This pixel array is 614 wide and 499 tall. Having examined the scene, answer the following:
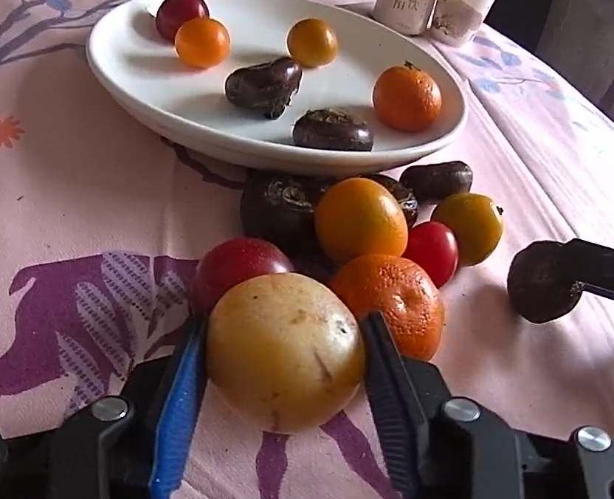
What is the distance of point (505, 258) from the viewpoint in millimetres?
236

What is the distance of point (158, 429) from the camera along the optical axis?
0.245ft

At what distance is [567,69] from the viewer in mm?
1353

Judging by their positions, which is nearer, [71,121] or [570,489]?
[570,489]

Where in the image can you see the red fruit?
(237, 263)

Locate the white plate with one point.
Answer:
[133, 74]

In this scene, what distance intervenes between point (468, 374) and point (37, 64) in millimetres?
326

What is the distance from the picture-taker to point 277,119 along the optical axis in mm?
263

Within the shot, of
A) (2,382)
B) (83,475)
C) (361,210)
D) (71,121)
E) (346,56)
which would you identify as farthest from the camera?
(346,56)

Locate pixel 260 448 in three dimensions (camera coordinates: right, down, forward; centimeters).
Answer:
(-1.5, 6.7, 14.2)

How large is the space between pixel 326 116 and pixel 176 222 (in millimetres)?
92

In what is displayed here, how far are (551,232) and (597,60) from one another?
143.1 centimetres

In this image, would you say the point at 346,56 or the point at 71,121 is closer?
the point at 71,121

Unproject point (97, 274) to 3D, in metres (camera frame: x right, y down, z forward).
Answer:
(-0.084, 0.011, 0.170)

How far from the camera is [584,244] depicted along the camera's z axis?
0.591 feet

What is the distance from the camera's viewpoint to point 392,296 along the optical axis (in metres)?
0.15

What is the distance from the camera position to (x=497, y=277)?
22.4 cm

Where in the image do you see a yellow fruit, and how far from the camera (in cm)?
[285,351], 10.1 cm

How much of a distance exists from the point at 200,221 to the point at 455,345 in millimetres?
127

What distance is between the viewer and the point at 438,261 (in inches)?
7.48
